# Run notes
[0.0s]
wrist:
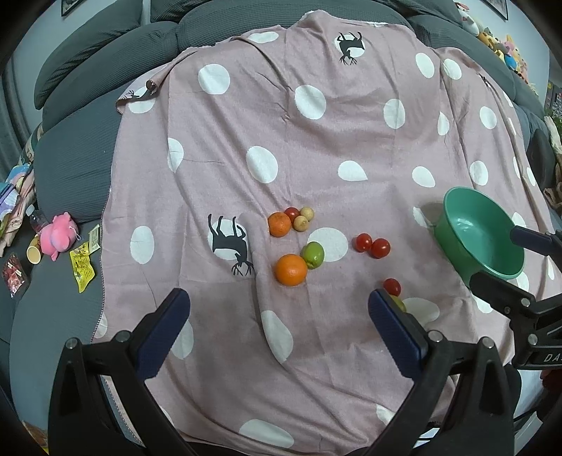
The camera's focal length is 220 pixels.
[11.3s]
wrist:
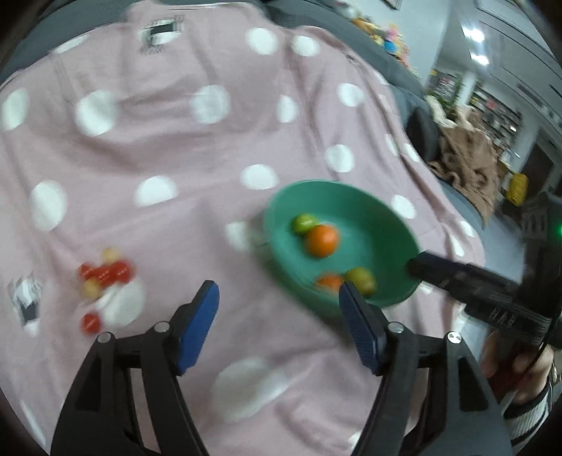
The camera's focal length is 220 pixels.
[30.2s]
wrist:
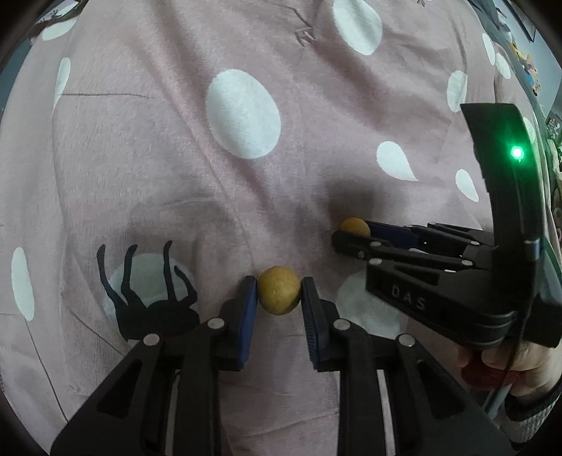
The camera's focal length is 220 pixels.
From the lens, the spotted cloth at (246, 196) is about 157 mm away.
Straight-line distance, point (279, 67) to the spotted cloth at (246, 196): 125 mm.
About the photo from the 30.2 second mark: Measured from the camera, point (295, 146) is 168 mm away.
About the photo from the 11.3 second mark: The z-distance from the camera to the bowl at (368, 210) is 323 mm.
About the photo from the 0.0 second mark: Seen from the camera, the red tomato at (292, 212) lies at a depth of 376 mm.
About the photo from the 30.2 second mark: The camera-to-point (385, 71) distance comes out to 165 mm.
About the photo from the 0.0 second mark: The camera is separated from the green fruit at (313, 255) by 309 mm.
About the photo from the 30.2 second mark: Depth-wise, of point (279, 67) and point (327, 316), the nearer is point (327, 316).
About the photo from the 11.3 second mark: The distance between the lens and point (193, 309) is 86 mm.
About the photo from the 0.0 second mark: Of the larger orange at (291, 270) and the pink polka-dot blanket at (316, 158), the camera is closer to the larger orange.
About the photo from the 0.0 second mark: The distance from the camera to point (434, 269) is 267 mm.
